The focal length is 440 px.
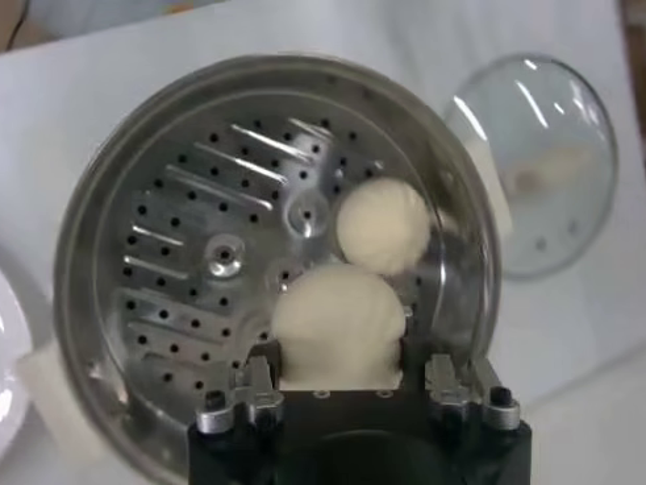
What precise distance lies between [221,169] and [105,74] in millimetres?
210

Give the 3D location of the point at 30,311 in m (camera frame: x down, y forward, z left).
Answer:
(0.069, 0.430, 0.293)

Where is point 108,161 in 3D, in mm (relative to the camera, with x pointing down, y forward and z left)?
(-46, 246, 122)

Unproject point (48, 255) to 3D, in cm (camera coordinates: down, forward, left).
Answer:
(1.3, 43.3, 27.7)

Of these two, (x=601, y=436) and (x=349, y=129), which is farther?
(x=601, y=436)

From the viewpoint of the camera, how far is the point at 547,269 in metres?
0.58

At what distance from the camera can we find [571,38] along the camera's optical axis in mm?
581

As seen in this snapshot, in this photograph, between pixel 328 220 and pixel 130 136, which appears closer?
pixel 130 136

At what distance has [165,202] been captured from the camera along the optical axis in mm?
319

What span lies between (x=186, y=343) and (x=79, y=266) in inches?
4.00

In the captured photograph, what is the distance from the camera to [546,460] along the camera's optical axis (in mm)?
515

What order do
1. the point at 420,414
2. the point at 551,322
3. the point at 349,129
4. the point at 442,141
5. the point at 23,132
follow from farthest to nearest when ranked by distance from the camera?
1. the point at 551,322
2. the point at 23,132
3. the point at 349,129
4. the point at 442,141
5. the point at 420,414

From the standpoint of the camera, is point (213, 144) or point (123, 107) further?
point (123, 107)

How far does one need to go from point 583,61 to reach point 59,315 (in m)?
0.67

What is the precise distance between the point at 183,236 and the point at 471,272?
0.734ft

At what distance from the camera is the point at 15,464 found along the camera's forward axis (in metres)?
0.44

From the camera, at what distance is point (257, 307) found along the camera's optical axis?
0.34 meters

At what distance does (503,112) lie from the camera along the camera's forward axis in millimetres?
552

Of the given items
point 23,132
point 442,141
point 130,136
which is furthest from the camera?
point 23,132

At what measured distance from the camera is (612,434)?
0.52m

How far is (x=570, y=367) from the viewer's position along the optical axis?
62.0 cm

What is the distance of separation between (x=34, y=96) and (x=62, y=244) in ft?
0.87

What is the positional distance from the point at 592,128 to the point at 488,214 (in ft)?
1.31
